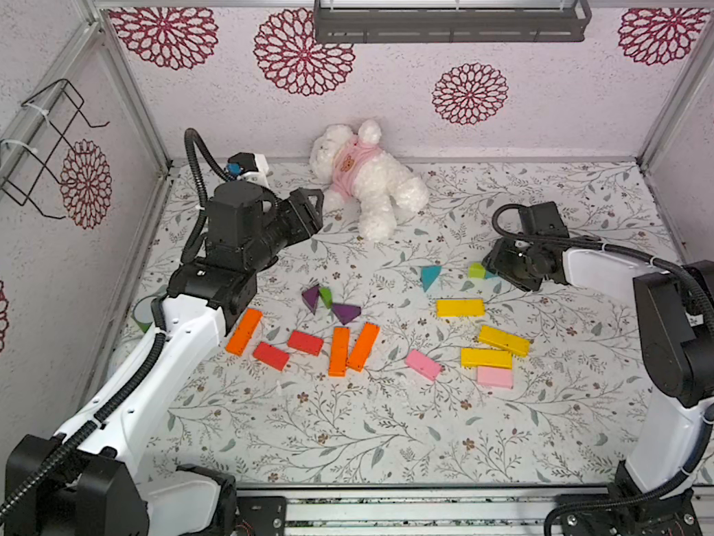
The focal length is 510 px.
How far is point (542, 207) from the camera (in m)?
0.814
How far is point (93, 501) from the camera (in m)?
0.389
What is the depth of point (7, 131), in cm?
76.2
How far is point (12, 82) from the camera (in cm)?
77.8
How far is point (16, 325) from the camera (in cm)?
78.3
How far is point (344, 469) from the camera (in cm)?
80.8
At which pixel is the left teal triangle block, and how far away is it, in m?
(430, 273), 1.031 m
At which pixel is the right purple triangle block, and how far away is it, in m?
(344, 313), 0.972 m
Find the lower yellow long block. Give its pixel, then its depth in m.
(469, 356), 0.918 m
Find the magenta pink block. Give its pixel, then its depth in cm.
(418, 361), 91.3 cm
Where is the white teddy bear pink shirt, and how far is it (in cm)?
(353, 166), 111.2 cm
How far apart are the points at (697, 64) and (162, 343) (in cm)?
111.1
